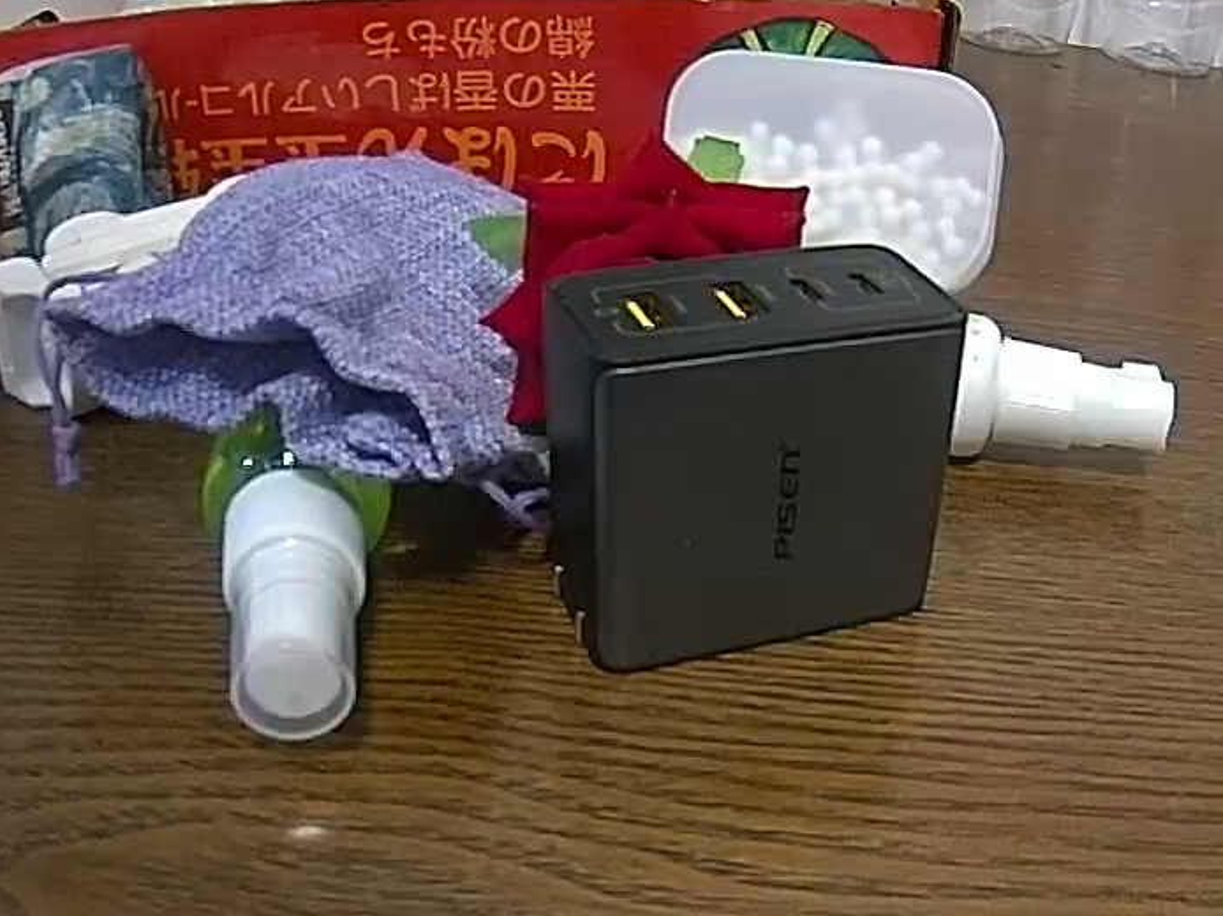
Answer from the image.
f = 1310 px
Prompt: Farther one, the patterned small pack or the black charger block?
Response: The patterned small pack.

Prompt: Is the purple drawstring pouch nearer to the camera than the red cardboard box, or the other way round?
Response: The purple drawstring pouch.

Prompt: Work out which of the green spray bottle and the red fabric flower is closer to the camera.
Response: The green spray bottle.

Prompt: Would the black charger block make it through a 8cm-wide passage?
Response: Yes.

